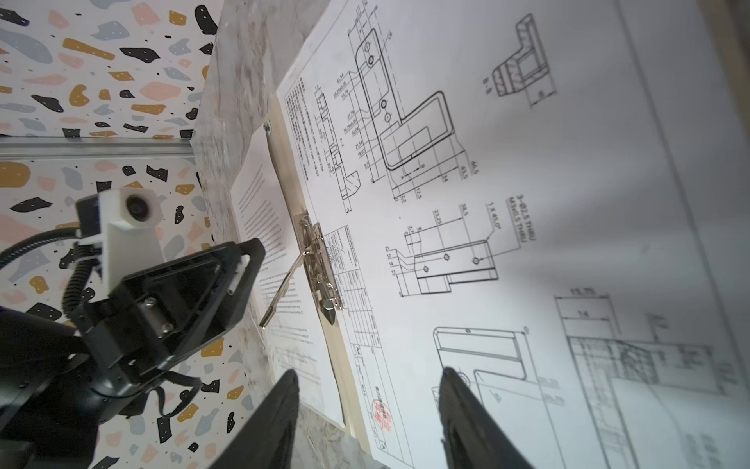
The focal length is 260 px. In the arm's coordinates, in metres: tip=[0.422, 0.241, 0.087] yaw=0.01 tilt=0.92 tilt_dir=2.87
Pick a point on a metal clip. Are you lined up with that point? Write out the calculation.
Metal clip: pixel (321, 268)
Going straight down, the gripper lands at: (464, 319)
Error right in the picture ~ -0.136 m
Error up in the picture ~ -0.015 m, ignoring height (the point only appears above the landing spot because of the viewpoint)
Picture right, in the arm's axes = (cos(yaw), sin(yaw)) = (cos(0.01), sin(0.01)) = (1.000, 0.010)
Picture up, in the arm's axes = (-sin(yaw), cos(yaw)) = (-0.010, 1.000)
Move = error right * picture right + error up * picture up = -0.136 * (1.000, 0.010) + (-0.015) * (-0.010, 1.000) = (-0.136, -0.016) m
Goal = tip + move = (0.422, 0.241) + (-0.136, -0.016) = (0.286, 0.225) m
Length of the move = sqrt((-0.136)**2 + (-0.016)**2) = 0.137 m
Lined up (within 0.02 m)? 0.137 >= 0.02, so no
